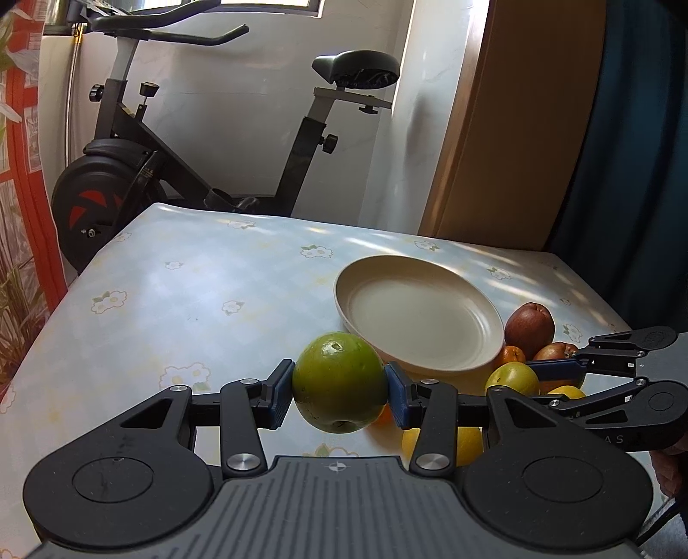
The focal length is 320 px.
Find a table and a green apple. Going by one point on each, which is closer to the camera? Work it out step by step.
Table: pixel (172, 301), depth ≈ 31.4 cm
Green apple: pixel (339, 381), depth ≈ 12.4 cm
Compare the depths: 12.4 < 31.4
Closer to the camera: green apple
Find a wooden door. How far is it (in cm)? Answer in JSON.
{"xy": [508, 129], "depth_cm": 49.2}
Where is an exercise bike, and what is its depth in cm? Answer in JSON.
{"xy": [142, 164], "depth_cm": 70.7}
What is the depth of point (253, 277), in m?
0.377
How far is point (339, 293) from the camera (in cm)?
33.6
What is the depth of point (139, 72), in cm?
76.3
